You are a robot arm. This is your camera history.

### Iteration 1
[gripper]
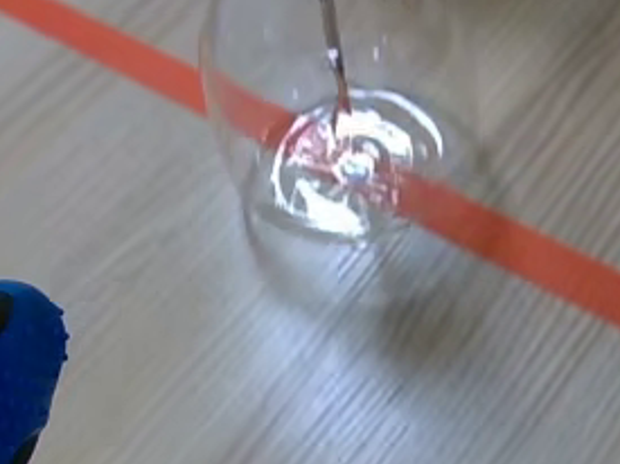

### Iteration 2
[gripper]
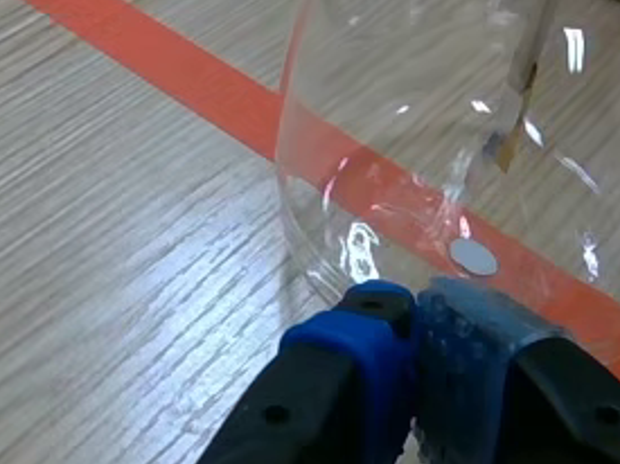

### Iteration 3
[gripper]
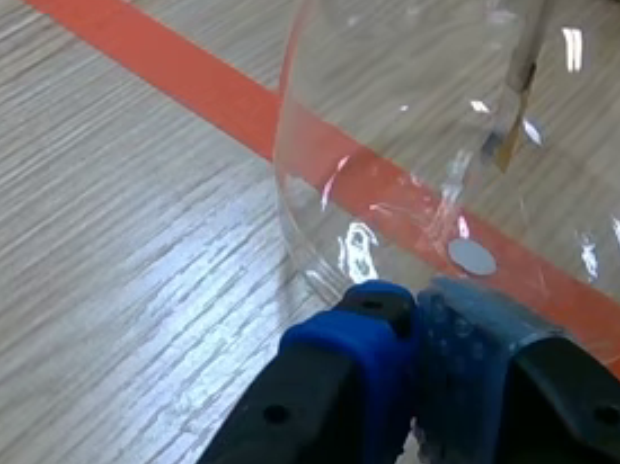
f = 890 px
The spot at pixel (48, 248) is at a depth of 204 mm.
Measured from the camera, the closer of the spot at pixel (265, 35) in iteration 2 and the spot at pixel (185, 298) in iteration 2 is the spot at pixel (185, 298) in iteration 2.
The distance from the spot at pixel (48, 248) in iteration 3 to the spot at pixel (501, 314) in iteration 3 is 116 mm.
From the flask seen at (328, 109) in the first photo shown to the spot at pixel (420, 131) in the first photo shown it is 36 mm.
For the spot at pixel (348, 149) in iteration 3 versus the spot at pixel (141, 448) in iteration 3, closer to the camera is the spot at pixel (141, 448) in iteration 3.
